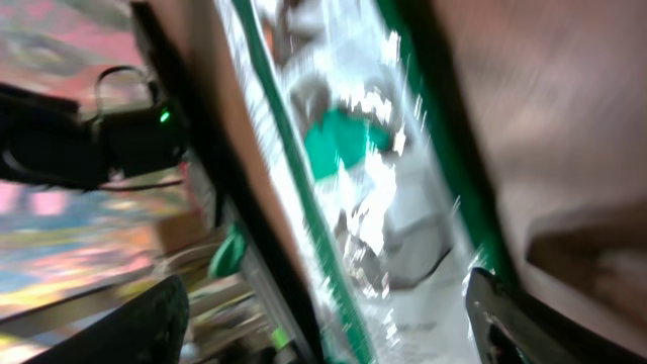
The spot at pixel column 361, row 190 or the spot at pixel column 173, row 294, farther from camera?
The spot at pixel column 361, row 190
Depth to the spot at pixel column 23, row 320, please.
112.0 cm
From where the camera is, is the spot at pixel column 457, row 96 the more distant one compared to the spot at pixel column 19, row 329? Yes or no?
No
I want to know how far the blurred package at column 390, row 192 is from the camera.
11.0 cm
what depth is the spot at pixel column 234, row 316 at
162.2 cm
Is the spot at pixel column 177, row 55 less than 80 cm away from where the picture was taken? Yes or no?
Yes
